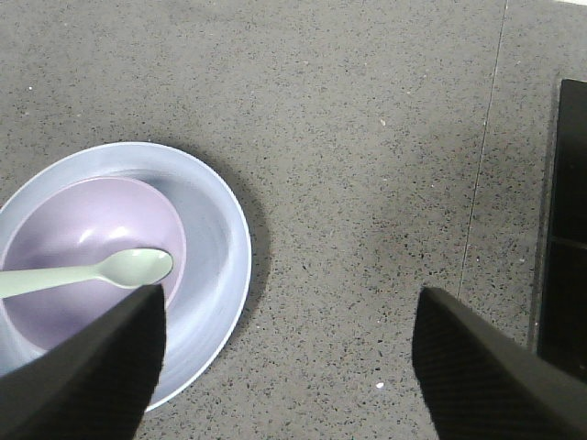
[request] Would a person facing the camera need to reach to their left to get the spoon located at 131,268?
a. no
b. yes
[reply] a
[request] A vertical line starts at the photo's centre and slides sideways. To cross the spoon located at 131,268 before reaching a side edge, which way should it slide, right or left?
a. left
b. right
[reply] a
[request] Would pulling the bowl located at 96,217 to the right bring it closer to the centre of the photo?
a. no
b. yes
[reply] b
